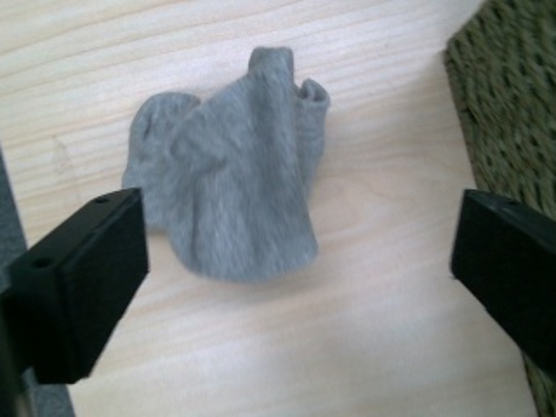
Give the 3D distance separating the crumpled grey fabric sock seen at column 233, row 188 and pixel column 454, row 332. approx. 13.9 cm
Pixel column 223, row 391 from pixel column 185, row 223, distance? approx. 9.4 cm
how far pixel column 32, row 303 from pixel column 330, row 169 approx. 15.7 cm
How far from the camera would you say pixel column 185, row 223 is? approx. 18.2 cm
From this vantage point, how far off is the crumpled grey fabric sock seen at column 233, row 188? approx. 17.2 cm
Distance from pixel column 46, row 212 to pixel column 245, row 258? approx. 11.4 cm
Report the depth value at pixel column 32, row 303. approx. 6.4 cm
